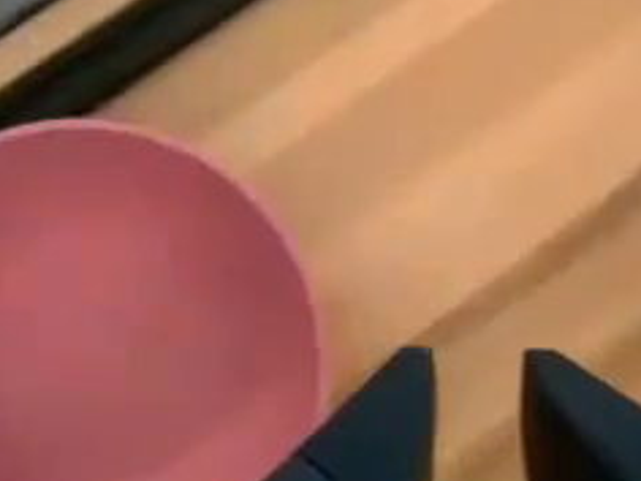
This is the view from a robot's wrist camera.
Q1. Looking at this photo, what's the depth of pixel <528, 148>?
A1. about 334 mm

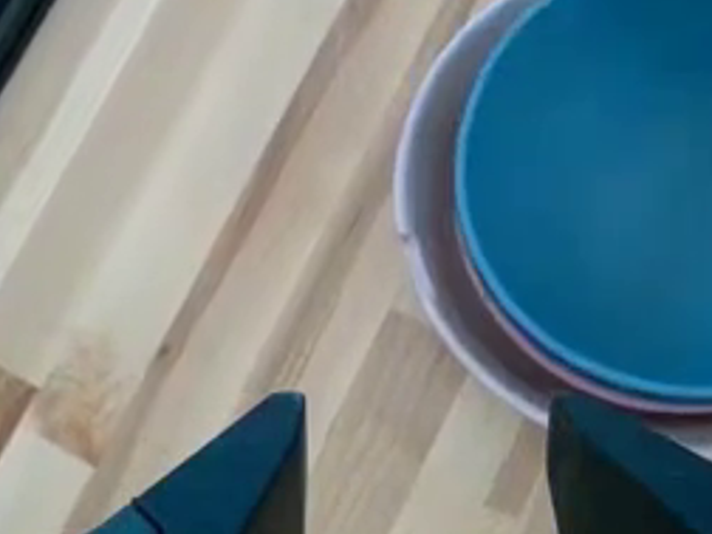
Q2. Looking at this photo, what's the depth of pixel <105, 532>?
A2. about 71 mm

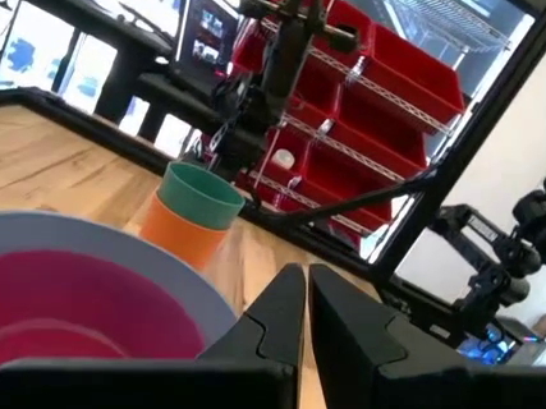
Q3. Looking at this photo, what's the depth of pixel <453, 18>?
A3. about 2614 mm

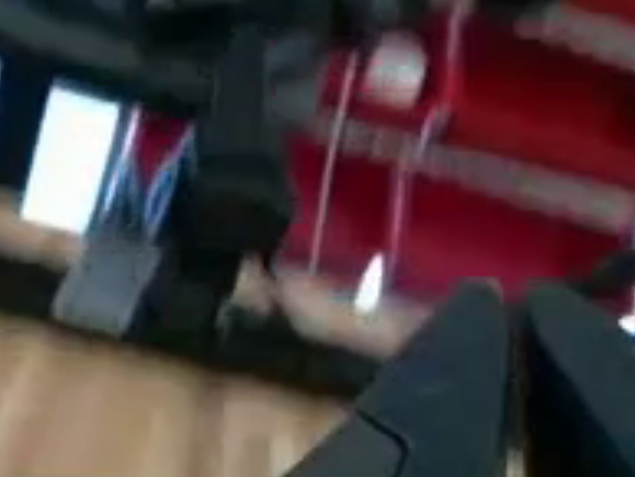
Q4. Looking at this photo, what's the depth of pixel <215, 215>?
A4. about 688 mm

